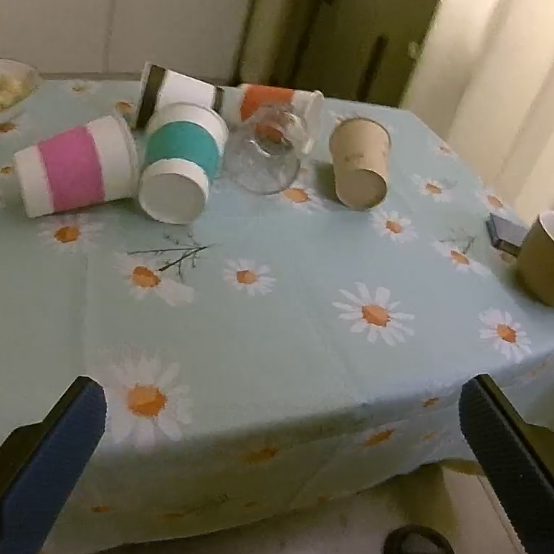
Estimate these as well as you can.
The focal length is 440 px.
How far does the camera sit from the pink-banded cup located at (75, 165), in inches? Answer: Around 11.8 inches
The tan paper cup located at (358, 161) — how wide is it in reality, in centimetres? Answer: Around 5.7 centimetres
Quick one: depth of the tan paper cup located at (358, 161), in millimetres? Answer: Around 420 millimetres
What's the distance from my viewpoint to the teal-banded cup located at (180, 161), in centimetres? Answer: Around 32.6 centimetres
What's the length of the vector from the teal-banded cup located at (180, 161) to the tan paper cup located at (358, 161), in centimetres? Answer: Around 17.9 centimetres
